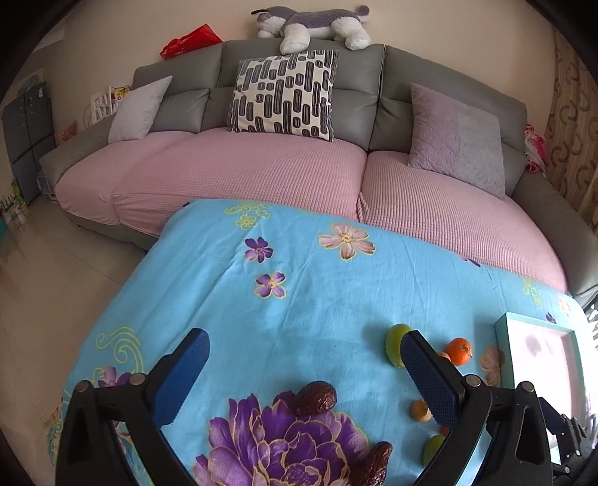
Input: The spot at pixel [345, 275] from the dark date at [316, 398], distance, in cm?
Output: 17.0
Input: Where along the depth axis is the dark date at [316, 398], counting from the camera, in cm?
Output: 17.7
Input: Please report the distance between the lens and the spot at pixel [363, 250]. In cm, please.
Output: 33.9
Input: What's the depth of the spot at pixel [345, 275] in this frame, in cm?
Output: 30.5
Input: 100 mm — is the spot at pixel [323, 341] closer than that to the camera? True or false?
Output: false
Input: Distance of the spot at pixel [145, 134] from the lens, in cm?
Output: 82.4
